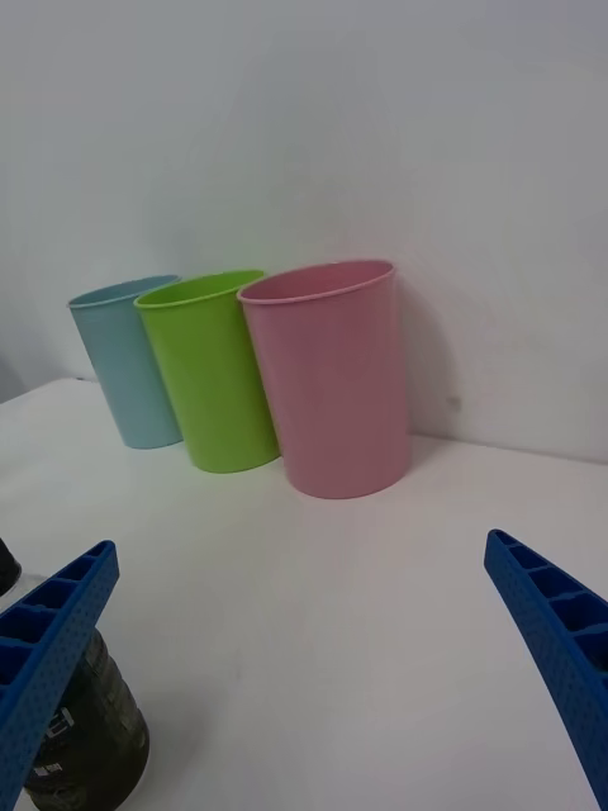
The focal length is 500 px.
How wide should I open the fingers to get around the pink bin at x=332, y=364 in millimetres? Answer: roughly 144 millimeters
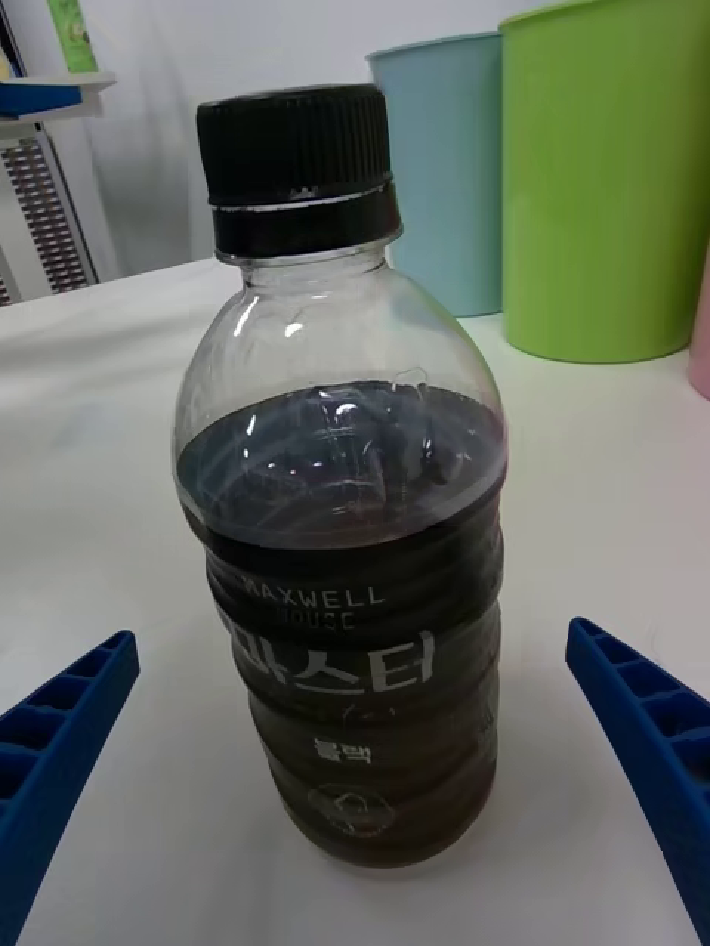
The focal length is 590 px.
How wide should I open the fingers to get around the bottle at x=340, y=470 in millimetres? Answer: roughly 62 millimeters
